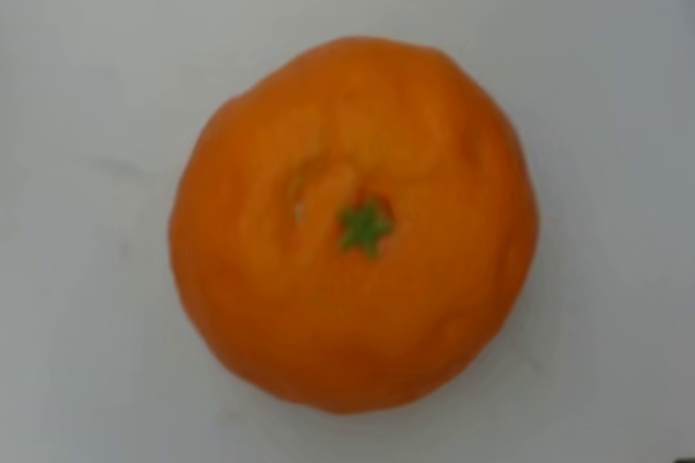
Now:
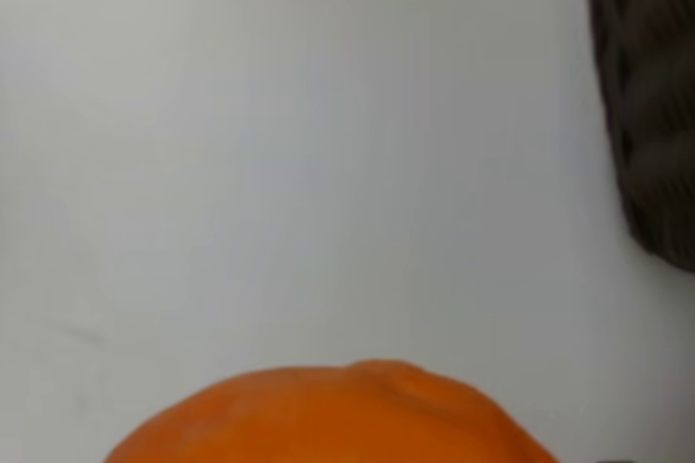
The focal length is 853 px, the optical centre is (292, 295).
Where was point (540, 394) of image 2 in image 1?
[629, 195]
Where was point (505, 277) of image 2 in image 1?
[576, 66]
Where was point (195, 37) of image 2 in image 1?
out of view
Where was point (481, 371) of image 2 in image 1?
[560, 177]
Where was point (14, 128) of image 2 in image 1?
out of view
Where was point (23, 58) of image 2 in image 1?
out of view
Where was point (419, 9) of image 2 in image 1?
out of view
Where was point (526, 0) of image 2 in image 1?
out of view
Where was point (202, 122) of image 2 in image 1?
out of view
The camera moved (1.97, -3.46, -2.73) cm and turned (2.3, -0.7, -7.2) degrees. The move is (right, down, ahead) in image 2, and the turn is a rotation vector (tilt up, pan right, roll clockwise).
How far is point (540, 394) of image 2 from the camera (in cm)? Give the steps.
Match in image 1: (629, 195)
Lens distortion: small
Without the rotation = (629, 195) rotated by (-2.3, 0.7, 7.2) degrees = (648, 273)
Parallax in y = 273 − 394 = -121 px
Pixels from centre = 273 − 295 = -22 px
Depth = (focal length × move down − pixels from centre × move ahead) / parallax = (853 × (-3.46) − (-22) × (-2.73)) / (-121) = (-2951.38 − 60.06) / (-121) = -3011.44 / (-121) = 24.9 cm
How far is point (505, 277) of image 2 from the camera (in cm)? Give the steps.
Match in image 1: (576, 66)
Lens distortion: small
Without the rotation = (576, 66) rotated by (-2.3, 0.7, 7.2) degrees = (609, 139)
Parallax in y = 139 − 277 = -138 px
Pixels from centre = 139 − 295 = -156 px
Depth = (focal length × move down − pixels from centre × move ahead) / parallax = (853 × (-3.46) − (-156) × (-2.73)) / (-138) = (-2951.38 − 425.88) / (-138) = -3377.26 / (-138) = 24.5 cm
